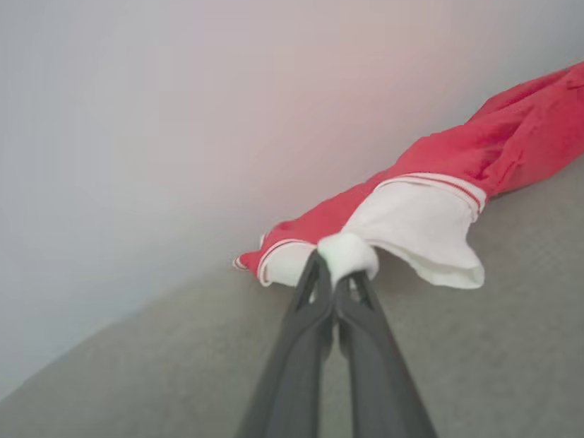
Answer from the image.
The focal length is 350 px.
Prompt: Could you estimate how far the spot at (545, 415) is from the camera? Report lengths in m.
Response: Close to 0.160 metres.

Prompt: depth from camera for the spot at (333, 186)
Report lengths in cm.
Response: It's roughly 48.0 centimetres from the lens.

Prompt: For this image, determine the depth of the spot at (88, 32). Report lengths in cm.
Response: I'd say 28.0 centimetres.

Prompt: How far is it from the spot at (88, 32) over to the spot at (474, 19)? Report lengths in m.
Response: My estimate is 0.398 metres.

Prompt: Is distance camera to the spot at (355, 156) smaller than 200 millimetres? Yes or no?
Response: no

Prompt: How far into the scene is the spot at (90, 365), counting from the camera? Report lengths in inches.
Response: I'd estimate 11.3 inches.

